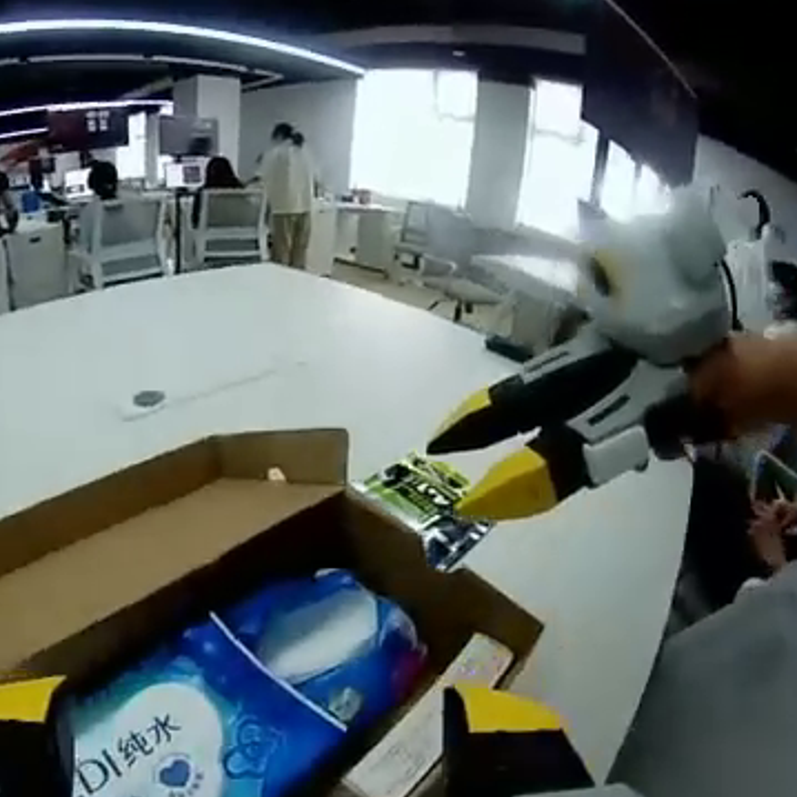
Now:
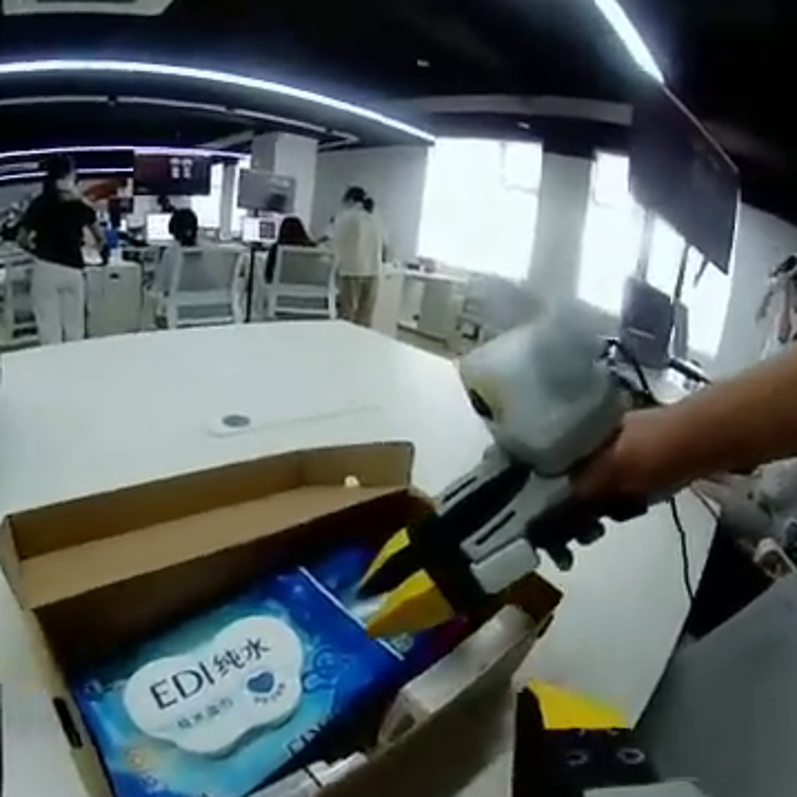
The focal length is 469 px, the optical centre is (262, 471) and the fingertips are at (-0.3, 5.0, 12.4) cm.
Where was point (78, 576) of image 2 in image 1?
out of view
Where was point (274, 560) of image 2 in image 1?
[178, 611]
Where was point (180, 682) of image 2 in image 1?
[84, 774]
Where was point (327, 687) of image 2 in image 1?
[254, 774]
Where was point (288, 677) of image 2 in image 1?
[206, 764]
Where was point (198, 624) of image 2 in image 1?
[96, 700]
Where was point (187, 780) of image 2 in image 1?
out of view
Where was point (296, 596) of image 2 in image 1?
[208, 654]
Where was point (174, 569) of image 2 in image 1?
[59, 643]
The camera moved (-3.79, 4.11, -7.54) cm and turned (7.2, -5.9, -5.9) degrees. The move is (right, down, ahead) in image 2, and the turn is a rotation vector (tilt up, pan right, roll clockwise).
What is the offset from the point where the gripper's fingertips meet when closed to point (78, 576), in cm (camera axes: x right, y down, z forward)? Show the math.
Match in image 1: out of view, so can't triangulate
Estimated depth: about 27.2 cm
Right of the camera: about -11.4 cm
Down from the camera: about 6.5 cm
From the fingertips = (right, down, depth) - fingertips = (-11.4, 6.5, 27.2) - (-0.3, 5.0, 12.4) = (-11.1, 1.5, 14.8) cm
If I closed now, would that point be between the fingertips? no
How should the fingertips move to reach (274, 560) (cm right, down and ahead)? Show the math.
Match in image 1: (178, 611)
Lens distortion: small
Without the rotation = (178, 611) rotated by (-7.2, 5.9, 5.9) degrees = (207, 668)
Shift in y = 668 - 560 = 108 px
Pixels from centre = 668 - 471 = 197 px
Depth = (focal length * move down - pixels from centre * move ahead) / shift = (469 * 4.11 - 197 * (-7.54)) / 108 = (1927.59 - (-1485.38)) / 108 = 3412.97 / 108 = 31.6 cm
Right of the camera = (x - centre x) * depth / focal length = (274 - 262) * 31.6 / 469 = 0.8 cm
Down from the camera = (y - centre y) * depth / focal length = (560 - 471) * 31.6 / 469 = 6.0 cm
From the fingertips = (right, down, depth) - fingertips = (0.8, 6.0, 31.6) - (-0.3, 5.0, 12.4) = (1.1, 1.0, 19.2) cm
If I closed now, would that point be between the fingertips? no
